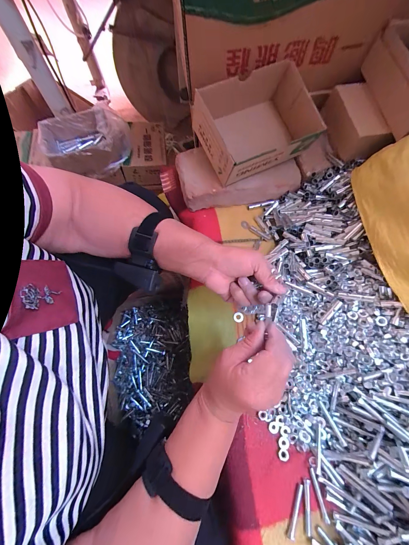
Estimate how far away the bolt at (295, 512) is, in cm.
28.9
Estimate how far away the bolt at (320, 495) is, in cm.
29.7
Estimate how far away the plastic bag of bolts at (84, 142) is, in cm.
61.2
